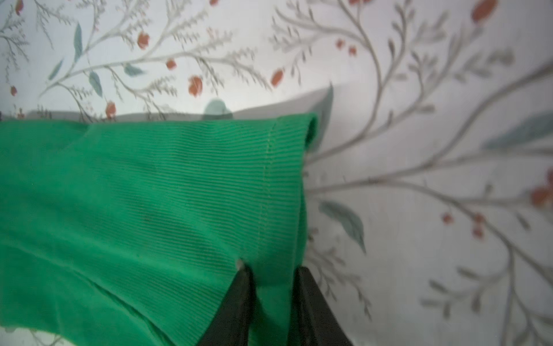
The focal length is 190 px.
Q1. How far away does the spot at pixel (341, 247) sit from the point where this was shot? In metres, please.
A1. Around 0.091 m.

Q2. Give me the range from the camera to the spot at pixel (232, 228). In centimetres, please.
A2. Its depth is about 9.5 cm.

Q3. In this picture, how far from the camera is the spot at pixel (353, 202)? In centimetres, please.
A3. 8.9 cm from the camera.

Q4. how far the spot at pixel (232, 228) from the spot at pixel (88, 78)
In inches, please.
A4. That's roughly 6.5 in.

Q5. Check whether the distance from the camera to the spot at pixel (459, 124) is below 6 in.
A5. yep

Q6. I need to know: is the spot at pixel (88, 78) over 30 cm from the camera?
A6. nope

